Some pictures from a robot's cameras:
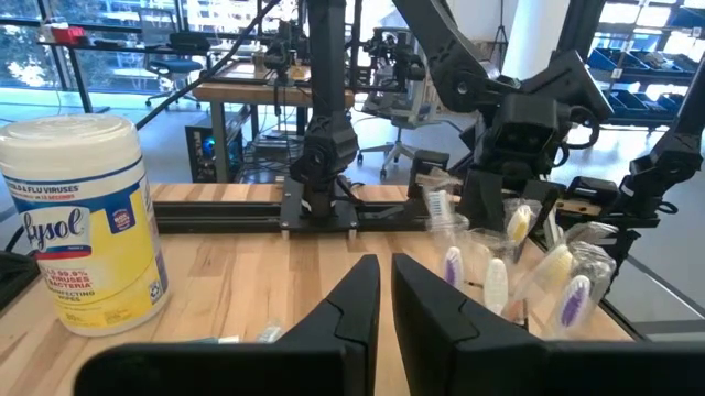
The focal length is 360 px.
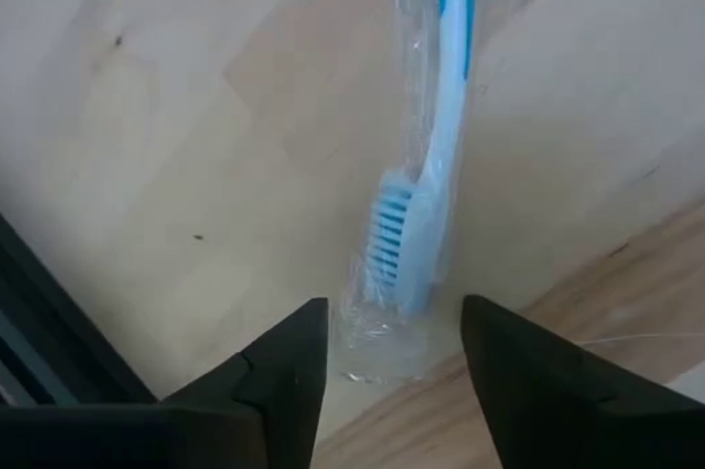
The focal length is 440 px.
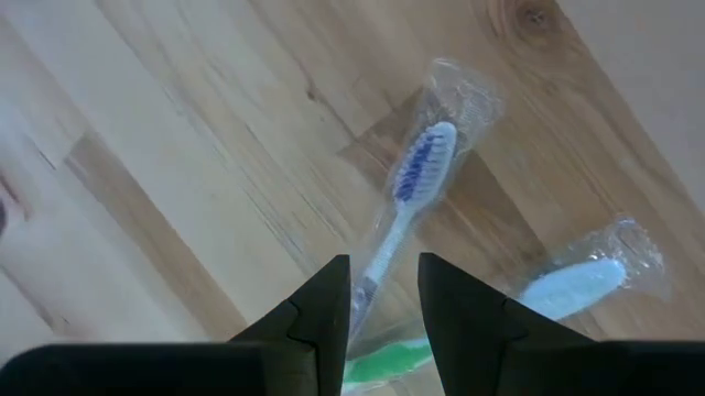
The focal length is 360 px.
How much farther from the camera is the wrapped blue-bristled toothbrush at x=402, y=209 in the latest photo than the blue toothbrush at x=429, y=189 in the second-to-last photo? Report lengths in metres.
0.030 m

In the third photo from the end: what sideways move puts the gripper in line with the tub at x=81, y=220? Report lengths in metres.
left: 0.254 m

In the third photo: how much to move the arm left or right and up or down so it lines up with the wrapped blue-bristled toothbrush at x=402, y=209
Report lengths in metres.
right: 0.007 m and up: 0.007 m

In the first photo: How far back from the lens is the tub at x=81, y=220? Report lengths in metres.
0.313 m

